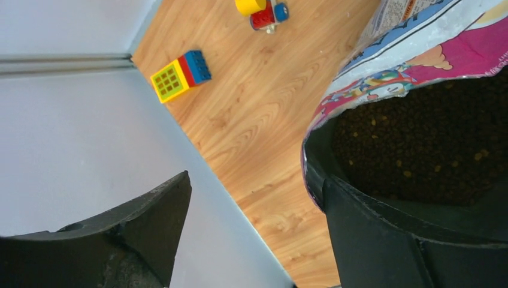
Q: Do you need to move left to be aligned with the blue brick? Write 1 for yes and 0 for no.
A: 1
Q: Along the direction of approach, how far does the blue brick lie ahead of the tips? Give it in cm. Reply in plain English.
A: 37.6cm in the pointing direction.
